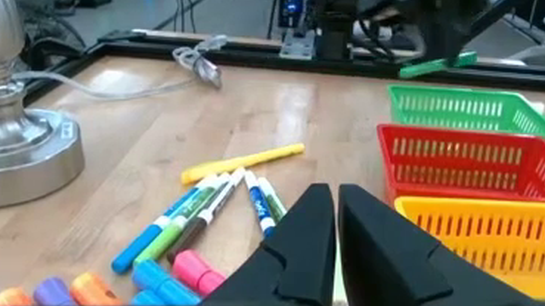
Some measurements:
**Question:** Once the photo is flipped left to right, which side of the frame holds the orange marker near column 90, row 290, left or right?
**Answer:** right

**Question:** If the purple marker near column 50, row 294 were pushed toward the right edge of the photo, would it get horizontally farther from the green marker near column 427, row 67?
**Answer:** no

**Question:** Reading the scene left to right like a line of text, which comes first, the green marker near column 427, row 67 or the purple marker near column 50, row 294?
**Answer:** the purple marker

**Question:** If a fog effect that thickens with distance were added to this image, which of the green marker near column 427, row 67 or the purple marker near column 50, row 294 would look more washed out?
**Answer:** the green marker

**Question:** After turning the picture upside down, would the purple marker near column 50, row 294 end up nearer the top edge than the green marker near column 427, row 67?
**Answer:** yes

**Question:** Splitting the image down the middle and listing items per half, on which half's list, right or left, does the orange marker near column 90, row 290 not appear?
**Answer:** right

